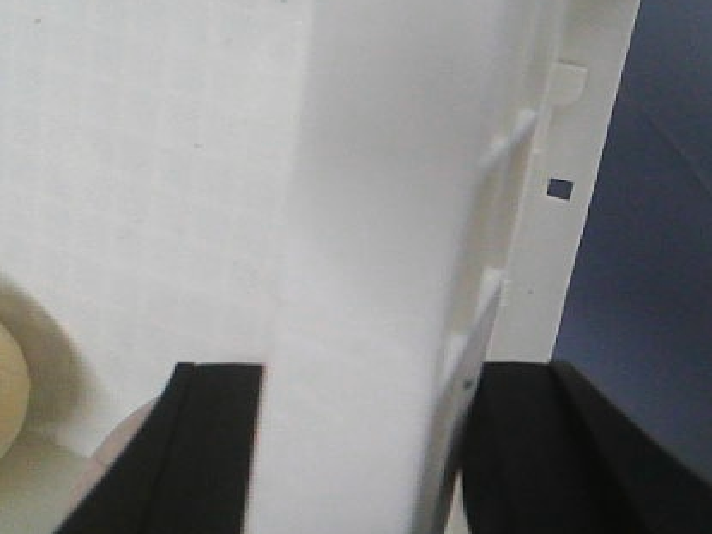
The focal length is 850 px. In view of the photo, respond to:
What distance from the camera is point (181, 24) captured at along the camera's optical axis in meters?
0.310

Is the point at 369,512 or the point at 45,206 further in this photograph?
the point at 45,206

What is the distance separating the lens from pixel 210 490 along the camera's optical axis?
0.084 m

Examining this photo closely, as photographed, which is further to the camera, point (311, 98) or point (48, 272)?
point (48, 272)

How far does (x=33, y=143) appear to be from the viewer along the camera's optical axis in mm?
352

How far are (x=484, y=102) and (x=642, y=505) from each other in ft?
0.128

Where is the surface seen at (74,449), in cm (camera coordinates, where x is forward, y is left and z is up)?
(37.5, 12.1, -7.8)

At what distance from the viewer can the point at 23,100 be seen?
13.65 inches

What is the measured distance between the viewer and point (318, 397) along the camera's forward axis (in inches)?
3.05

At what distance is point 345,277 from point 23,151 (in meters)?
0.316

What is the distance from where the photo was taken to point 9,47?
34.1cm

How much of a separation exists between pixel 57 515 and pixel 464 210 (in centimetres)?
31.9

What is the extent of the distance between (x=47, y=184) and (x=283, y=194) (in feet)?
0.372

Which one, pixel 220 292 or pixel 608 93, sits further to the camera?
pixel 220 292

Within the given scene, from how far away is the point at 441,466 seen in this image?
0.088 meters

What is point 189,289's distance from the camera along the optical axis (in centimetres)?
34.0

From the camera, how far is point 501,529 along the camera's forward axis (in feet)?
0.279

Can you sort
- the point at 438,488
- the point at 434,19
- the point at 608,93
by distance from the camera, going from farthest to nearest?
the point at 608,93 > the point at 438,488 > the point at 434,19

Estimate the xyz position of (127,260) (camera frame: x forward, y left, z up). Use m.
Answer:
(0.351, 0.094, 0.003)

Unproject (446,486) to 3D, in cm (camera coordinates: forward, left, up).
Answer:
(9.8, -1.0, -2.5)

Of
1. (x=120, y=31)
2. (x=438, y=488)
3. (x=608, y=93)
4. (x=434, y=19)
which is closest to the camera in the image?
(x=434, y=19)

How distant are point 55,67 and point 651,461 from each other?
309 mm

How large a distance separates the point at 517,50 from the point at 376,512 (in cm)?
4.4
